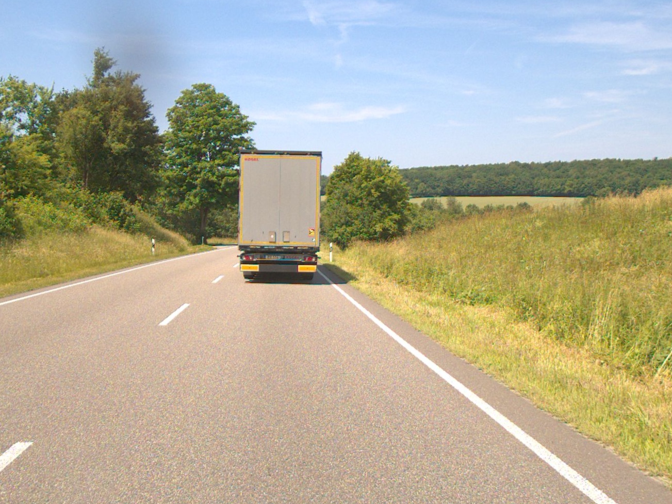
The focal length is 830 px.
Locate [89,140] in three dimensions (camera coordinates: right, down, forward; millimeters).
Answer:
(-19336, -8337, 64273)

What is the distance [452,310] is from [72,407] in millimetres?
10236

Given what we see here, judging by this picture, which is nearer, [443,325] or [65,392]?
[65,392]

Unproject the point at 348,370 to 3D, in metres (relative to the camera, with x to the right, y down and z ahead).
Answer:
(0.14, 1.28, 9.55)

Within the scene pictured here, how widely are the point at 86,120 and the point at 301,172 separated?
42458 mm

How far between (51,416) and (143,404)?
0.86 m

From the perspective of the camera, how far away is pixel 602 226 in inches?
919

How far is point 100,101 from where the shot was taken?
6716 centimetres

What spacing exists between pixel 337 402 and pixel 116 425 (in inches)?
80.2

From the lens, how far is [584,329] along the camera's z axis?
479 inches

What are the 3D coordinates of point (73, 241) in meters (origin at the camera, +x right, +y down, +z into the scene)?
(-13.42, -0.51, 41.86)

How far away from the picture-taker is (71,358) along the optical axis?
996 centimetres

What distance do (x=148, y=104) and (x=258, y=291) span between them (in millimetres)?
50956

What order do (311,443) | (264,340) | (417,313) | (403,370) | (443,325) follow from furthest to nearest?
(417,313)
(443,325)
(264,340)
(403,370)
(311,443)

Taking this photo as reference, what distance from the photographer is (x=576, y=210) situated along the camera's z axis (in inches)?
1080

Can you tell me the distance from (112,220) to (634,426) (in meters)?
58.2

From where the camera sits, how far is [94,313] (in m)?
15.3

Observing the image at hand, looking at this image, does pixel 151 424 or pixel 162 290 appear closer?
pixel 151 424

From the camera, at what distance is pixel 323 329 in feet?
45.0

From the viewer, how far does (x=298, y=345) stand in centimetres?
1170

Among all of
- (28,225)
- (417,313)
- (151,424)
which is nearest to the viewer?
(151,424)

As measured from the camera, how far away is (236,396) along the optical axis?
310 inches

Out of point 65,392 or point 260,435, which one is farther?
point 65,392
